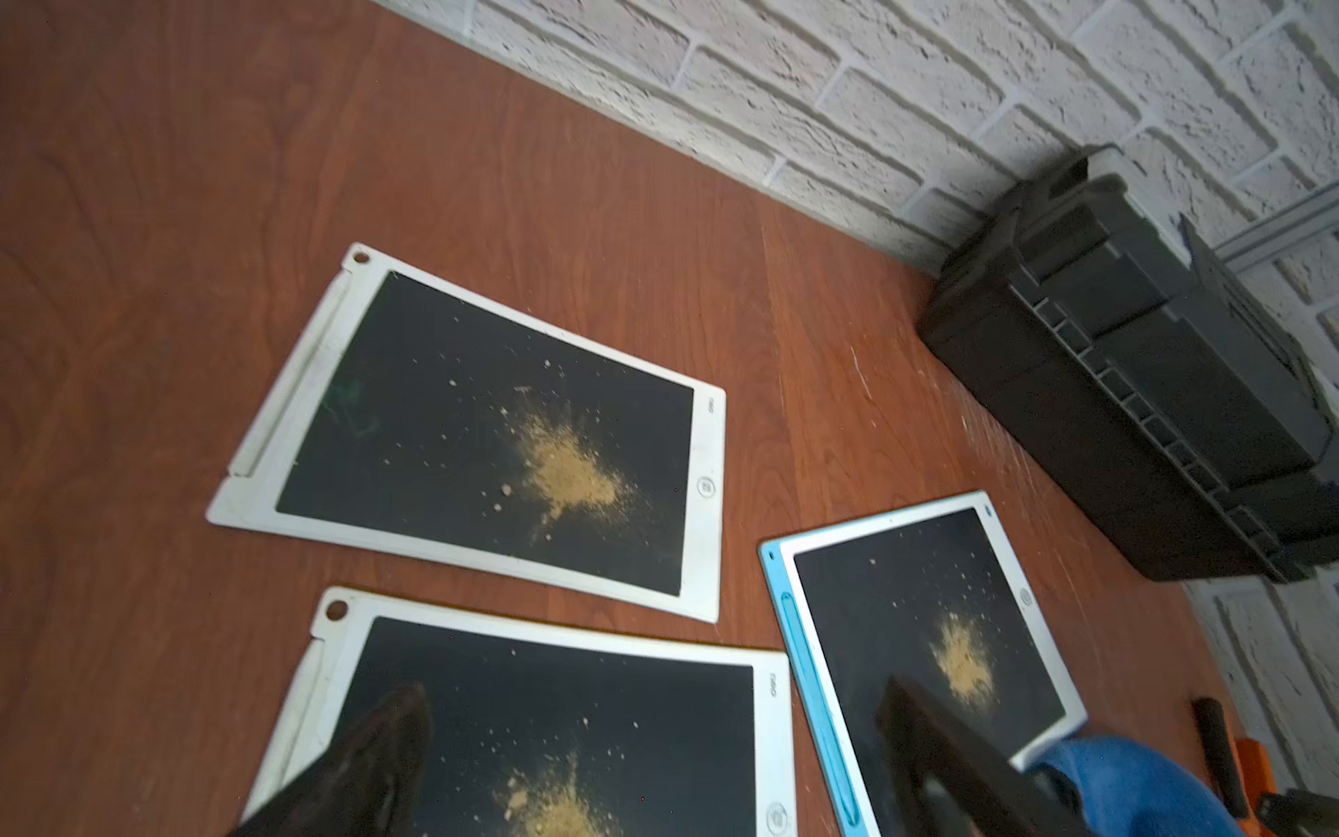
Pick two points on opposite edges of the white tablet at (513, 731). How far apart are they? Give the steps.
Physical span ≈ 25.2 cm
Edge pixels: (287, 698), (794, 774)
Span in pixels = √((794 - 287)² + (774 - 698)²) = 513 px
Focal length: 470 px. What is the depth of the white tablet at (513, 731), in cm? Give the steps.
Distance = focal length × physical span / span in pixels = 470 × 25.2 / 513 = 23.1 cm
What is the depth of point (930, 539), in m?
0.39
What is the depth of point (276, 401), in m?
0.23
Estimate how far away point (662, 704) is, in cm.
24.9
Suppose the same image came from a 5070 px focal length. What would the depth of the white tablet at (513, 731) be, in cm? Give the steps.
Distance = focal length × physical span / span in pixels = 5070 × 25.2 / 513 = 249.1 cm
